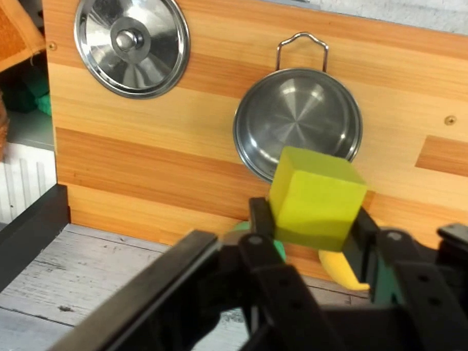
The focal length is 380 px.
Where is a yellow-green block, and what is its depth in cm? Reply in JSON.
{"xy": [321, 202], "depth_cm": 14.5}
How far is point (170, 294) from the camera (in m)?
0.10
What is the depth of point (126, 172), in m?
0.38
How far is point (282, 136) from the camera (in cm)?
32.5
